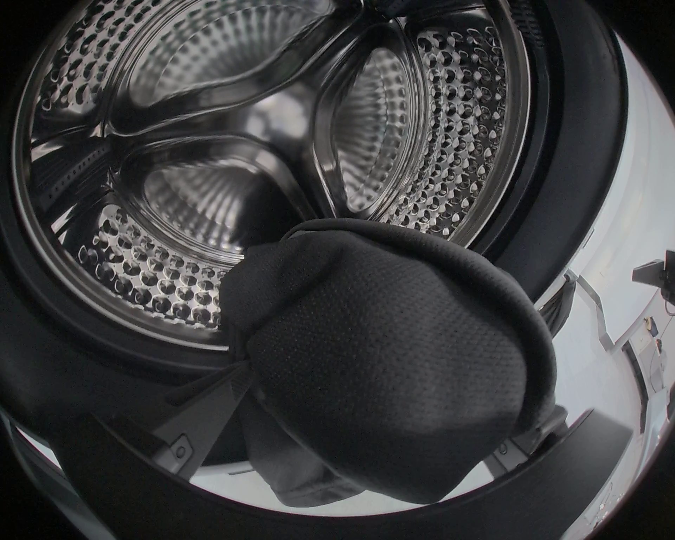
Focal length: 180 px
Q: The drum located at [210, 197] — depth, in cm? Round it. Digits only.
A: 23
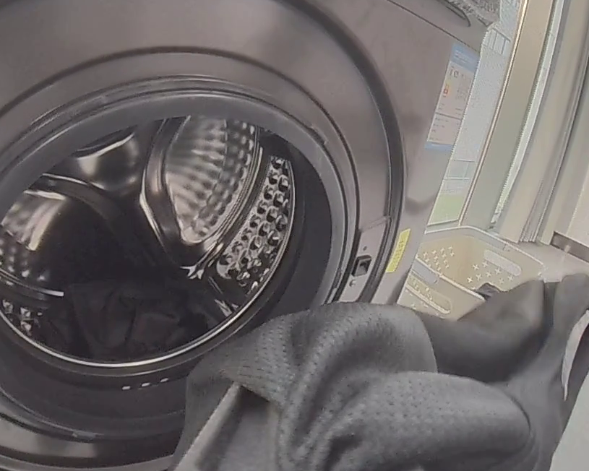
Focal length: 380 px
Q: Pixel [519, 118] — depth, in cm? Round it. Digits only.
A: 172
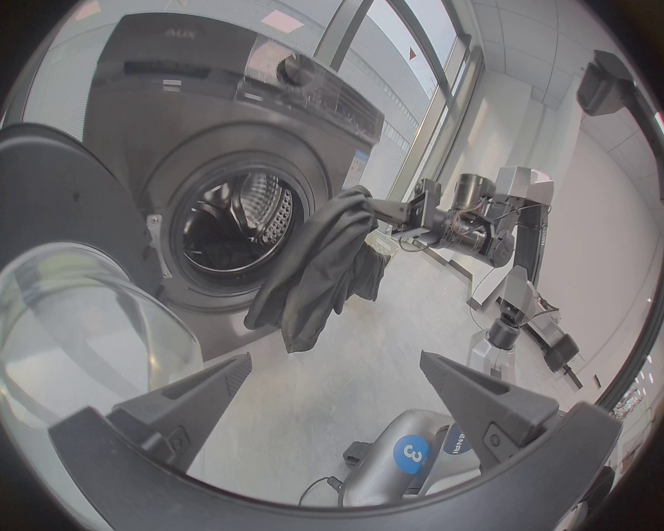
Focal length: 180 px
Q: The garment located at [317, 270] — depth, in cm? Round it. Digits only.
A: 23
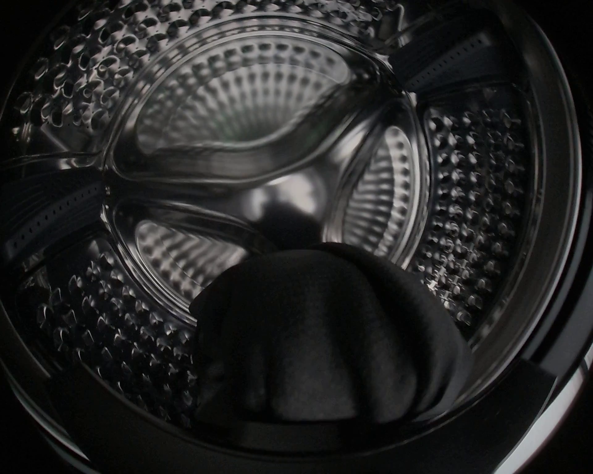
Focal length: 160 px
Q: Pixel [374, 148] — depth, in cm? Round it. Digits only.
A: 19
